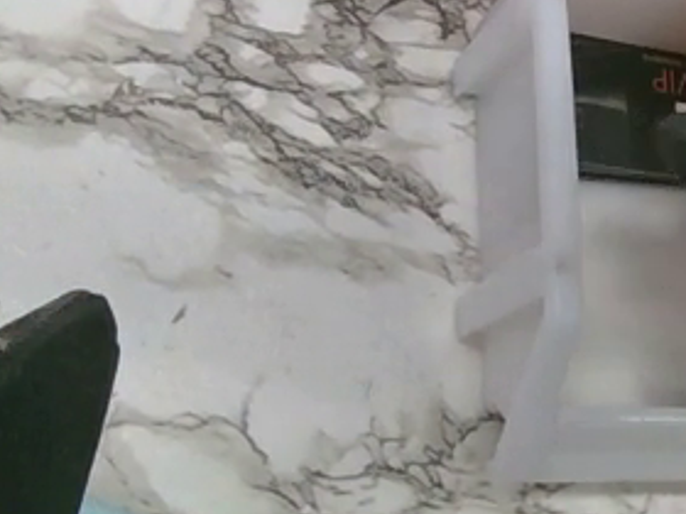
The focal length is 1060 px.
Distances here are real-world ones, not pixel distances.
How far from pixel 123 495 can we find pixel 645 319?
19.1 centimetres

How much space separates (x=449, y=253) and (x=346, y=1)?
0.333 feet

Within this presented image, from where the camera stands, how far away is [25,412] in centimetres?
12.4

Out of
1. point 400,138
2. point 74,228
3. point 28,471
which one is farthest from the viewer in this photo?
point 400,138

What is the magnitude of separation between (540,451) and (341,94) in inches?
5.66

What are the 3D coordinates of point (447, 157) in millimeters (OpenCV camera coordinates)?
(39, -36, 384)

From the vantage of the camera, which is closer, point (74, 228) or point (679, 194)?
point (74, 228)

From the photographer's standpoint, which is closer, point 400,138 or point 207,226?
point 207,226

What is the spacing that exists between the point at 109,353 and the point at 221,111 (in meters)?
0.224

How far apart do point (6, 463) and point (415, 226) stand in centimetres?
26.5

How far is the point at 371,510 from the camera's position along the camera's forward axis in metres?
0.345

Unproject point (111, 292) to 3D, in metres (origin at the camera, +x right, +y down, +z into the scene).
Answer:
(-0.070, 0.010, 0.343)

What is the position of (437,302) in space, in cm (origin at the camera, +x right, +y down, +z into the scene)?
(3.4, 1.5, 36.9)

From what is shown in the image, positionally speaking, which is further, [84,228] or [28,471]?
[84,228]

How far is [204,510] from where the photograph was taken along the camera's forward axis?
0.333 metres

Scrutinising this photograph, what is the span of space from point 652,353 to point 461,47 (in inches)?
5.32

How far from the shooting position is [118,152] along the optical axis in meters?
0.355

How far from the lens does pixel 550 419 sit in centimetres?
31.5

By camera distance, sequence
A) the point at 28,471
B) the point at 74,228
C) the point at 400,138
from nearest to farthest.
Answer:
the point at 28,471
the point at 74,228
the point at 400,138

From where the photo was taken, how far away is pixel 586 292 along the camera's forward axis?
1.256 ft

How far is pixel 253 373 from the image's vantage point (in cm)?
34.7

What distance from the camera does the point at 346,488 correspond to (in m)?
0.345

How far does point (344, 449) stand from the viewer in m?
0.348
